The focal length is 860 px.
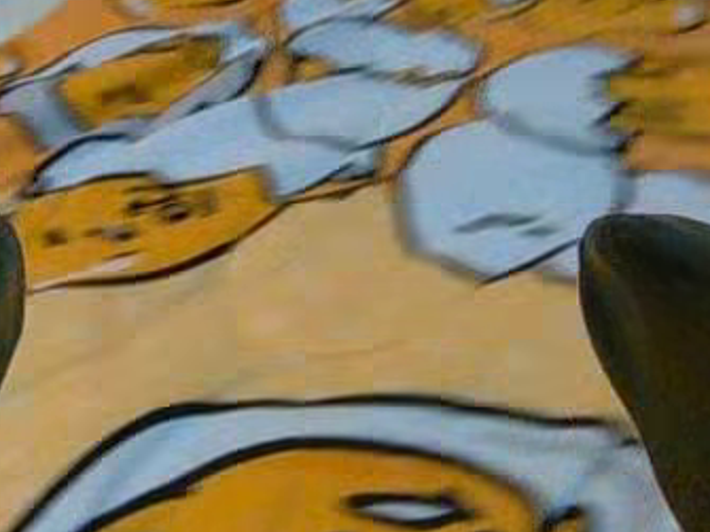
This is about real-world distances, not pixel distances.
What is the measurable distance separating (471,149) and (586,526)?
0.23 m

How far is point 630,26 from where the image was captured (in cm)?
62.3

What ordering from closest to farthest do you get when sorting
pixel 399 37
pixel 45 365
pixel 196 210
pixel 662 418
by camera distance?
pixel 662 418 < pixel 45 365 < pixel 196 210 < pixel 399 37

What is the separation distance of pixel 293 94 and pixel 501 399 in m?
0.28

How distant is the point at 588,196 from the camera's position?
42.5 centimetres

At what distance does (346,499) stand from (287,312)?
0.10 metres

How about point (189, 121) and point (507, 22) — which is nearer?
point (189, 121)

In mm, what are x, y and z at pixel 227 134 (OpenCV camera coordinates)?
(-73, -75, 482)

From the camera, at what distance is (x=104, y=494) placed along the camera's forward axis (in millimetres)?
270

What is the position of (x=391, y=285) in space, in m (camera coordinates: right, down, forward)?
(0.014, 0.007, 0.369)

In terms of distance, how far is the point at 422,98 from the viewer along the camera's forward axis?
1.711 ft

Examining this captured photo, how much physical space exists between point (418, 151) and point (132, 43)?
26.4 centimetres

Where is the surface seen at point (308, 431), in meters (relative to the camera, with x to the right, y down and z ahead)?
(-0.017, 0.055, 0.298)

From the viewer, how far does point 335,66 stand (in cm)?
56.5

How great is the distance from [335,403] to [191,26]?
1.364 feet

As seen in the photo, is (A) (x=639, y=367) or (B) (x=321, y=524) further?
(B) (x=321, y=524)

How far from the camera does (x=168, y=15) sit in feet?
2.15

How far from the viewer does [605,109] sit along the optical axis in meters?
0.51

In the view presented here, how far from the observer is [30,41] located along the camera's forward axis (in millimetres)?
622

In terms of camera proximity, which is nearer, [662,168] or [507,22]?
[662,168]

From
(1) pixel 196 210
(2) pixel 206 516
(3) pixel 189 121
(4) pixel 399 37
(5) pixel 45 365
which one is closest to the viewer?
(2) pixel 206 516

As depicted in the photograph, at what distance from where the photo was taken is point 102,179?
43.9 cm

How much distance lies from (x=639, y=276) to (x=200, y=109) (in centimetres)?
44.3
